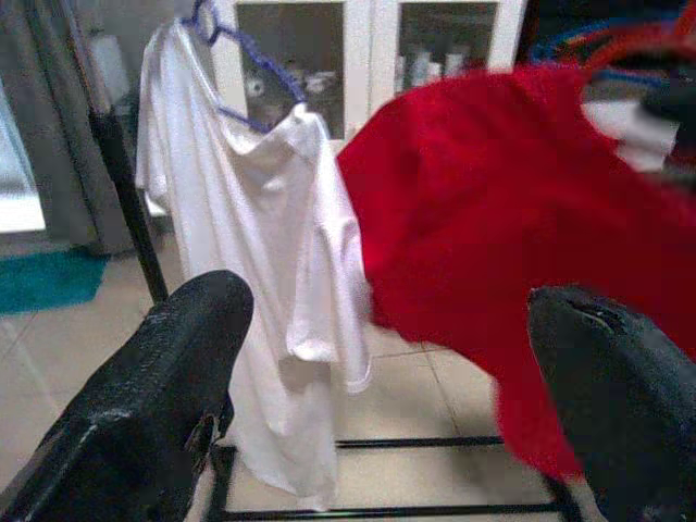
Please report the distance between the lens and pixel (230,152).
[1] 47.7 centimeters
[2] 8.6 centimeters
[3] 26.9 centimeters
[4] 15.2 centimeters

1

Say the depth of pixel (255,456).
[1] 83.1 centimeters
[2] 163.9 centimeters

1

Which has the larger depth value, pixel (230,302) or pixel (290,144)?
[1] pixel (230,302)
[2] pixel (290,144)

2

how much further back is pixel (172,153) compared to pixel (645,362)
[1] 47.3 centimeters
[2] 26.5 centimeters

1

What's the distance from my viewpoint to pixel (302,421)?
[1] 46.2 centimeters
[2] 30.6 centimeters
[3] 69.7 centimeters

3

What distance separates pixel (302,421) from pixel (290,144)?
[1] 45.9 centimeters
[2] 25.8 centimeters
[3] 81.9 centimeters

1

